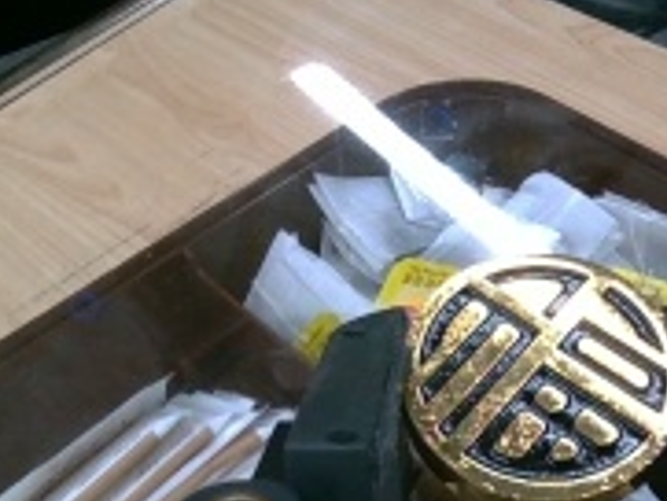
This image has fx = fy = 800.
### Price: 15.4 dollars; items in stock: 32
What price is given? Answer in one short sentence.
The price given is 15.4 dollars.

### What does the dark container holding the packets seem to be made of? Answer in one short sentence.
It seems to be made of dark, see-through plastic.

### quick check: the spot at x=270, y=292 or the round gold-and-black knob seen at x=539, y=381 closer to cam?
round gold-and-black knob seen at x=539, y=381

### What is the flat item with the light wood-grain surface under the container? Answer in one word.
Table

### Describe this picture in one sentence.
A dark, see-through tray holding white and yellow packets sits on a light wood-grain surface, with a round gold-and-black knob and a black part in front.

